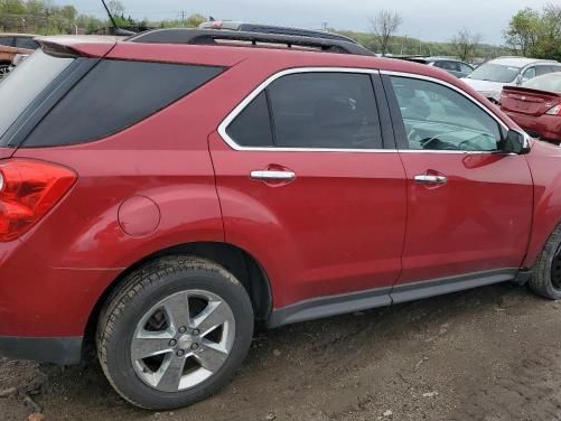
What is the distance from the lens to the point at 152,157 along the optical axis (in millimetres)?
2542

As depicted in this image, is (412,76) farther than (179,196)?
Yes

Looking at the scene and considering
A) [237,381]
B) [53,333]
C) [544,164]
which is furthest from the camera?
[544,164]

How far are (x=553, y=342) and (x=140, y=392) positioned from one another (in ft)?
8.60

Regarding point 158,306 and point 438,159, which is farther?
point 438,159

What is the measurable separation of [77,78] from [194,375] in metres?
1.50

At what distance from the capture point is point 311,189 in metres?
2.90

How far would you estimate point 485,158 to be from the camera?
361 cm

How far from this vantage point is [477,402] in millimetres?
3040

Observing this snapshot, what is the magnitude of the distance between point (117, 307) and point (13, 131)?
87cm

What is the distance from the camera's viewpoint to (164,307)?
8.73ft

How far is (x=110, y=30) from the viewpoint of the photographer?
3.56 meters

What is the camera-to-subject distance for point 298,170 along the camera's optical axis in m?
2.85

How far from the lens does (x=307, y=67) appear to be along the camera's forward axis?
303cm

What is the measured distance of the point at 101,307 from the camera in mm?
2678

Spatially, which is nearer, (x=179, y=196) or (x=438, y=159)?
(x=179, y=196)

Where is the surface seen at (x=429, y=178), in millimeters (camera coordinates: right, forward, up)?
(848, 3299, 182)

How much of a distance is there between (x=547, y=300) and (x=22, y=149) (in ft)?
12.3

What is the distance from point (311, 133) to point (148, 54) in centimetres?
89

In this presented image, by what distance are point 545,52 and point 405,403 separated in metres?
46.0

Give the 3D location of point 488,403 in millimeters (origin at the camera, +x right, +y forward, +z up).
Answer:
(1094, 3032, -1014)

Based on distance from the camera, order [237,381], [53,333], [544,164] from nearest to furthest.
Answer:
[53,333]
[237,381]
[544,164]

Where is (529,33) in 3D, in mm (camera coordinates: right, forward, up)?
(19659, 45846, 14032)
